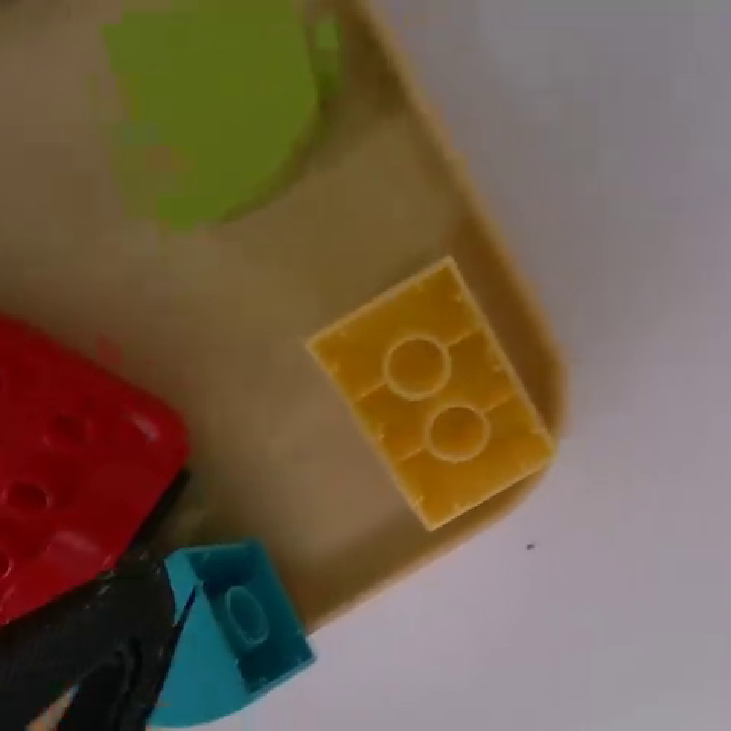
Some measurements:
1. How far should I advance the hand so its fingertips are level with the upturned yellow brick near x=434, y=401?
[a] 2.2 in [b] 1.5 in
b
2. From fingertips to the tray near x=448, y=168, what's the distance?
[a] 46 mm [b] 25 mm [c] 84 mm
c
